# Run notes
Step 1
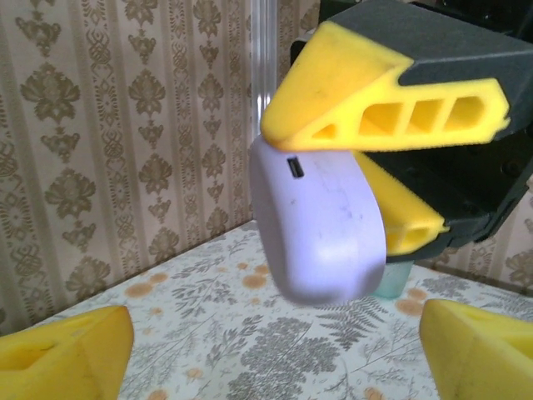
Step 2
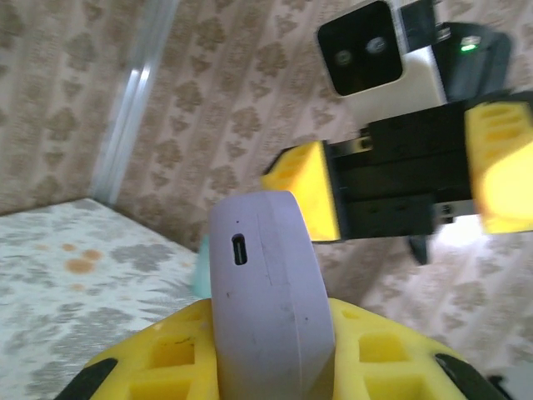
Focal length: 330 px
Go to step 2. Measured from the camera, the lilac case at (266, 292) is 67 millimetres away.
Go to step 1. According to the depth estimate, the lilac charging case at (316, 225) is 77 millimetres from the camera.
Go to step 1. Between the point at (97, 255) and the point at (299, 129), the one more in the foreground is the point at (299, 129).
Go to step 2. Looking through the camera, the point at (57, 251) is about 513 millimetres away.
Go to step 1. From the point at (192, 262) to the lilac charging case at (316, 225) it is 548 millimetres.
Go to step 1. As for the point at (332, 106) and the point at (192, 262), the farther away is the point at (192, 262).
